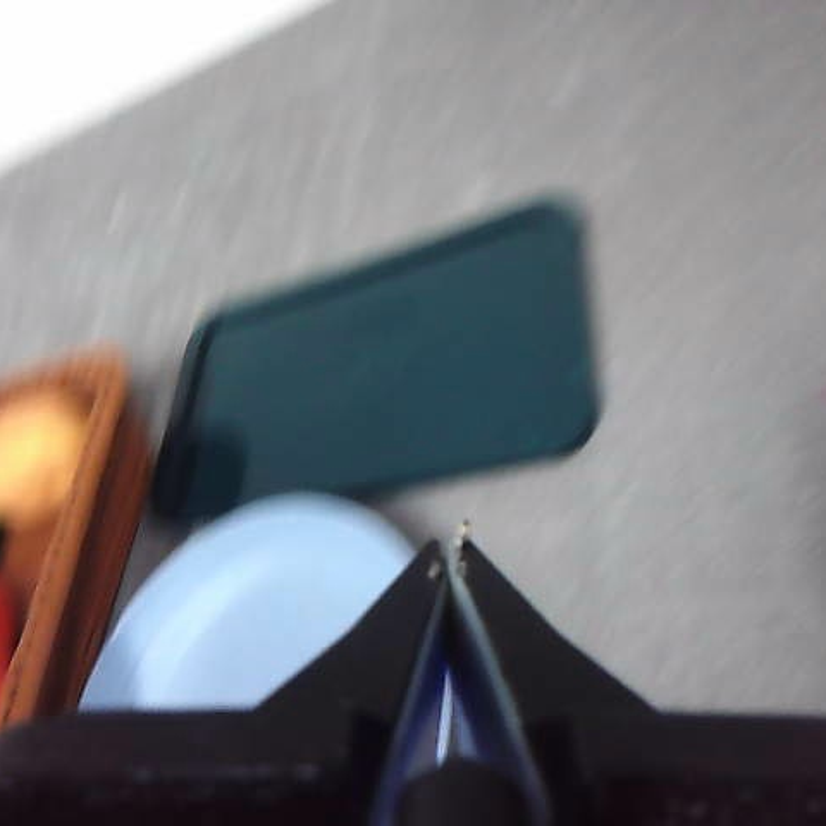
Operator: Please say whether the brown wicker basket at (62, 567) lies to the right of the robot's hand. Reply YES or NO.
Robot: NO
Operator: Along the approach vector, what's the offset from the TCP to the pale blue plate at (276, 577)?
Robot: Around 22.2 centimeters to go.
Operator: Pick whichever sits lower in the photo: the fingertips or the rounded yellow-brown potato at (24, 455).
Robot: In the photo, the fingertips appear lower than the rounded yellow-brown potato at (24, 455).
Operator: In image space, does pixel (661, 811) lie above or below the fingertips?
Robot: Pixel (661, 811) appears below the fingertips in the picture.
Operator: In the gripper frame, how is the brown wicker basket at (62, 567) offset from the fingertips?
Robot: The TCP reaches the brown wicker basket at (62, 567) after a tool-frame translation of 18.6 centimeters to the left, 13.4 centimeters down and 21.9 centimeters forward.
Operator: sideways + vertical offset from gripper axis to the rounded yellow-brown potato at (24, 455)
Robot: It's 23.1 centimeters to the left and 10.4 centimeters down.
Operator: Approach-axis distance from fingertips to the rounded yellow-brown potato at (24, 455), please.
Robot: Estimated 28.3 centimeters.
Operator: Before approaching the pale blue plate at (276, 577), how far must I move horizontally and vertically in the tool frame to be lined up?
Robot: Aligning the claw with the pale blue plate at (276, 577) in the gripper's own frame takes 8.5 centimeters to the left and 14.2 centimeters down.
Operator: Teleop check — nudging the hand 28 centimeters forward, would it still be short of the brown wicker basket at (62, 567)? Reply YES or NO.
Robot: NO
